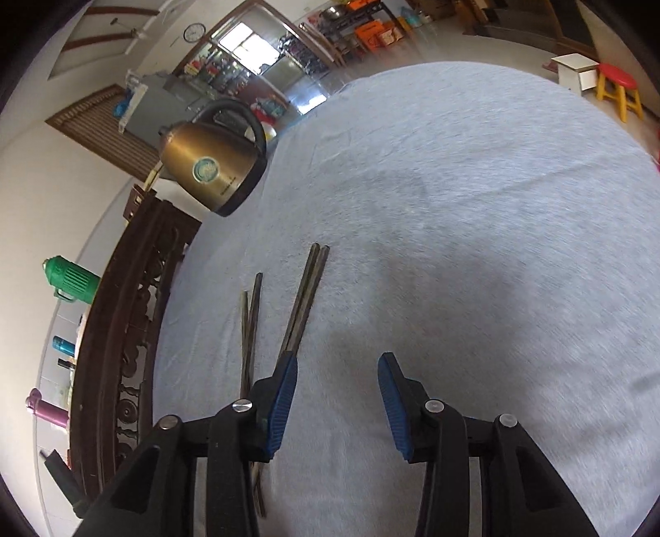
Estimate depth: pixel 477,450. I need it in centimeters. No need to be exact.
6 cm
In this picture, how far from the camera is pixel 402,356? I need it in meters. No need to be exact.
0.15 m
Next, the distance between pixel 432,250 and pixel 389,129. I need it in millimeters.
187 mm
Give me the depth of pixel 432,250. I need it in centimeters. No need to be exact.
16 cm
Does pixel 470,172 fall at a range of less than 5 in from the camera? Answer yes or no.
No
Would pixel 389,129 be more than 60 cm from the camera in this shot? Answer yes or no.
No
